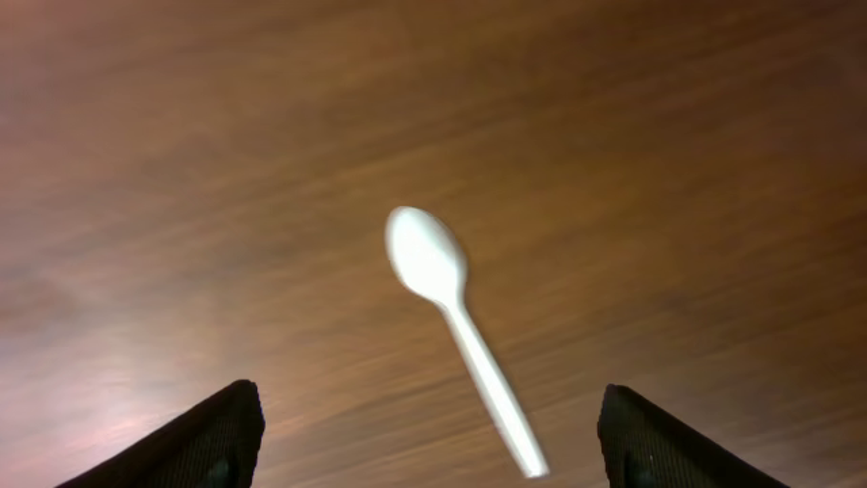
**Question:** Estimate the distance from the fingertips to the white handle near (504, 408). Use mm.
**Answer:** From the fingertips, the distance to the white handle near (504, 408) comes to 166 millimeters.

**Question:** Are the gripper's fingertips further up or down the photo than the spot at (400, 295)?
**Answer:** In the photo, the gripper's fingertips appear further down.

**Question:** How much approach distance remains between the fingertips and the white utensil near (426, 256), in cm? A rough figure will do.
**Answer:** The forward distance from the fingertips along the gripper's pointing direction to the white utensil near (426, 256) is 17 centimeters.

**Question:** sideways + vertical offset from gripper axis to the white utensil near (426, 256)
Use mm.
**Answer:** The alignment correction needed for the white utensil near (426, 256) in the tool frame is 3 millimeters left and 48 millimeters down.

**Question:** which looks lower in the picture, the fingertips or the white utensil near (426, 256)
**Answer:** In the picture, the fingertips appear lower than the white utensil near (426, 256).

